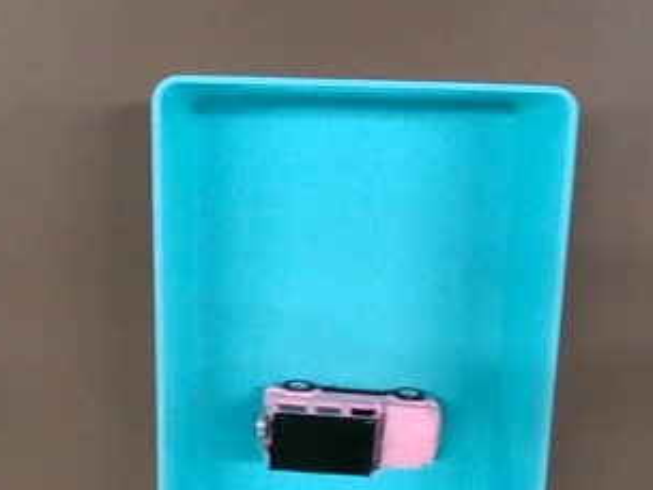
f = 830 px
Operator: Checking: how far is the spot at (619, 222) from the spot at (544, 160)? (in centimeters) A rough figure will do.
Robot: 12 centimeters or so.
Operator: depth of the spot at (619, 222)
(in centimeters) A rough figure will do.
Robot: Depth: 59 centimeters.
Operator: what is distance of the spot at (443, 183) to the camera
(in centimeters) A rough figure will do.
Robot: 58 centimeters from the camera.
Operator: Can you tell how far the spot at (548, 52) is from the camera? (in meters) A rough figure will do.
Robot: Roughly 0.57 meters.
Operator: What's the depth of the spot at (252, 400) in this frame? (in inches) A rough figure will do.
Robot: Close to 24 inches.
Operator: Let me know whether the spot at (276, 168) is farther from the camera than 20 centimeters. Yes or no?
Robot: Yes.
